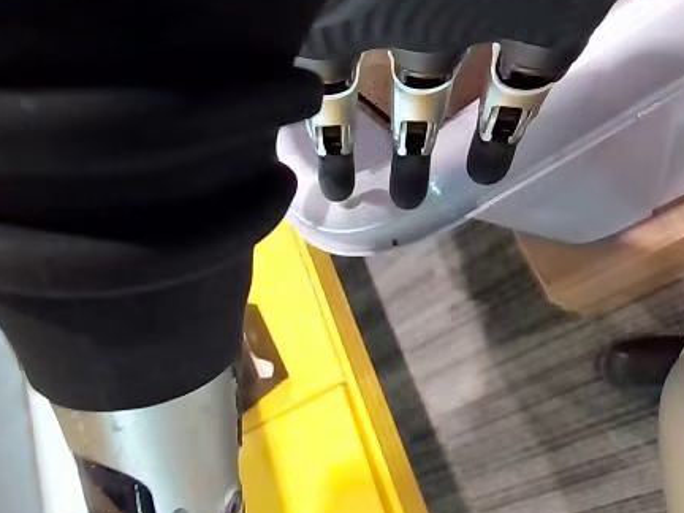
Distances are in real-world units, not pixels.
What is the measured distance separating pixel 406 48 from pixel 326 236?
130 millimetres

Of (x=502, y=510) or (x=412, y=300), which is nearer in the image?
(x=502, y=510)

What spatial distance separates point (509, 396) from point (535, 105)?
1.866 feet

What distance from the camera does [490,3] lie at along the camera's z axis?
0.217ft

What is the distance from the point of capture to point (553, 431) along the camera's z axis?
0.579m

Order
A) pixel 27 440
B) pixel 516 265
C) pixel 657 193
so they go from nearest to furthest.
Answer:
pixel 657 193 → pixel 516 265 → pixel 27 440

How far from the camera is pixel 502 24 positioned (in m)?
0.072

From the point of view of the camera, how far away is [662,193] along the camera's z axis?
0.351 metres

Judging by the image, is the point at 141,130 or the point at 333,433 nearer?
the point at 141,130

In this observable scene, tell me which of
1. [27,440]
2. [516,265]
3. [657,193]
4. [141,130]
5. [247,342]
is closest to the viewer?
[141,130]

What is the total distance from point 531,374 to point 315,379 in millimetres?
282

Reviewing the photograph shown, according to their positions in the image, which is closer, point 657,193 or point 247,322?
point 657,193

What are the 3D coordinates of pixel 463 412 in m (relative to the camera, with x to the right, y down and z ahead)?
(0.166, 0.213, 0.646)

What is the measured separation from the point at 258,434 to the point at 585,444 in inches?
15.23

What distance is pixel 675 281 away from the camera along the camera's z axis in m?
0.529

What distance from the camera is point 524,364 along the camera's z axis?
2.006 feet

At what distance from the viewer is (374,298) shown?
75.7 centimetres

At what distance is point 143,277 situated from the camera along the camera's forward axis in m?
0.046

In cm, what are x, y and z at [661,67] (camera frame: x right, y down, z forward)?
(9.4, -5.5, 14.9)

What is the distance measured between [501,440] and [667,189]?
393mm

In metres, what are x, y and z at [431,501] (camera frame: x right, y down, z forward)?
(0.126, 0.343, 0.651)

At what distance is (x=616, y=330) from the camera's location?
1.840ft

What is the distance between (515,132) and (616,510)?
57.7 centimetres
